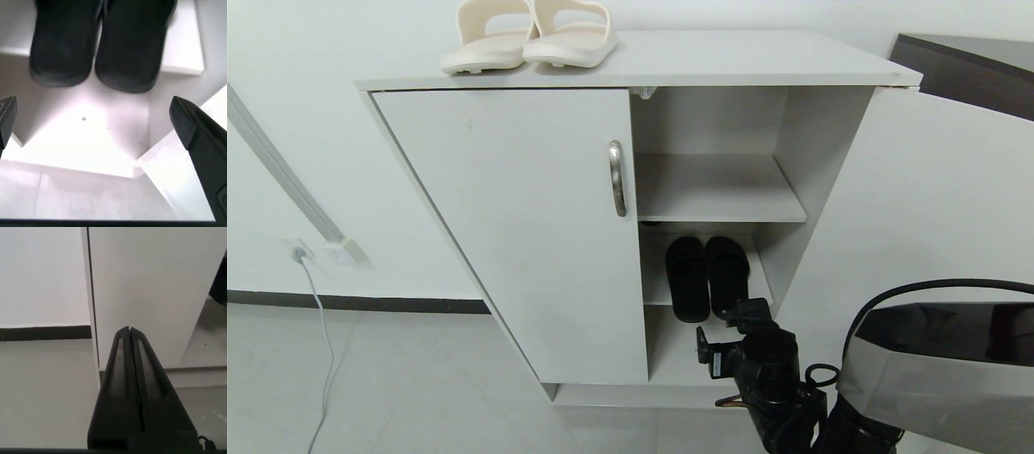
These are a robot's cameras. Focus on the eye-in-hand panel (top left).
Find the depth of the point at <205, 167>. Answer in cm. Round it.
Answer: approx. 10 centimeters
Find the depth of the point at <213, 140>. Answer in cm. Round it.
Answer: approx. 10 centimeters
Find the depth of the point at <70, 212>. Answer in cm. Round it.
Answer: approx. 43 centimeters
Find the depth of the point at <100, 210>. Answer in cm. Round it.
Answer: approx. 44 centimeters
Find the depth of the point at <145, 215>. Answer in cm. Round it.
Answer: approx. 46 centimeters
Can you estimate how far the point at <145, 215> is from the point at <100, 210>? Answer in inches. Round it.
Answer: approx. 4 inches
